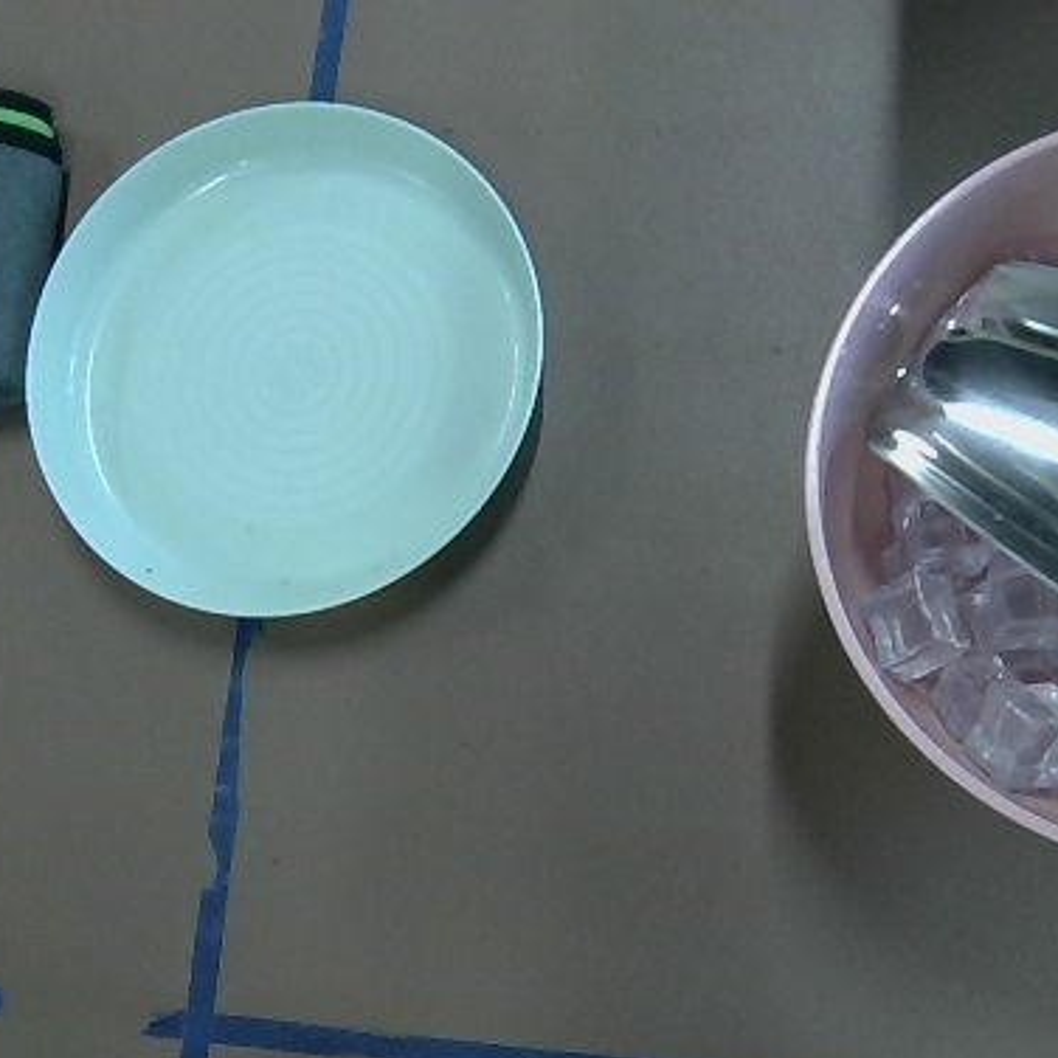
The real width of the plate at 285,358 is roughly 188 millimetres.
